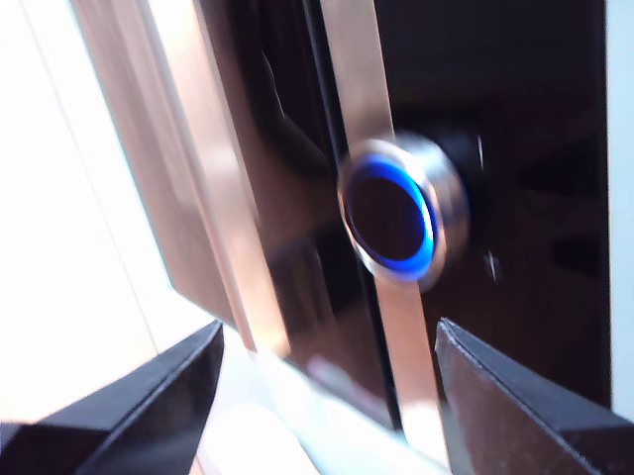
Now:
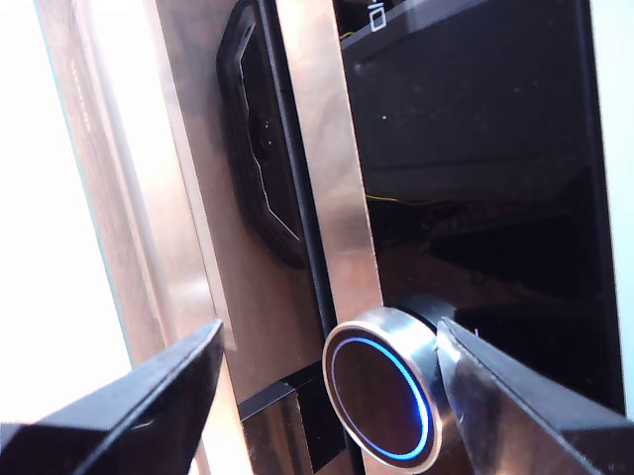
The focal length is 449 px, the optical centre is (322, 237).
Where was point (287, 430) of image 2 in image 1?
[308, 275]
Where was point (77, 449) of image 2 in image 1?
on the gripper
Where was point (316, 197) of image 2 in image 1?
[332, 42]
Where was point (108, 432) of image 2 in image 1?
on the gripper
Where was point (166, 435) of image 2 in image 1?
on the gripper
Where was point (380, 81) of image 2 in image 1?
out of view
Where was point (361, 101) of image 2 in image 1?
out of view
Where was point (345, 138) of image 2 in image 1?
out of view
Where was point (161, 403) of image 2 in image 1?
on the gripper
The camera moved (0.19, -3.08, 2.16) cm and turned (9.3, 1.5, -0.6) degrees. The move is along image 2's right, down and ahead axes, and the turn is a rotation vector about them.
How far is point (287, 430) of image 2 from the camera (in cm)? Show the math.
Match in image 1: (308, 275)
Lens distortion: small
Corrected for the turn = (308, 275) rotated by (-9.3, -1.5, 0.6) degrees = (295, 350)
Parallax in y = 350 - 430 = -80 px
Pixels from centre = 350 - 237 = 113 px
Depth = (focal length · move down - pixels from centre · move ahead) / parallax = (449 · (-3.08) - 113 · 2.16) / (-80) = (-1382.92 - 244.08) / (-80) = -1627 / (-80) = 20.3 cm
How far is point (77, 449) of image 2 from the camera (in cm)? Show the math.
Match in image 1: it moves with the camera, so can't triangulate
Estimated depth ≈ 6.7 cm
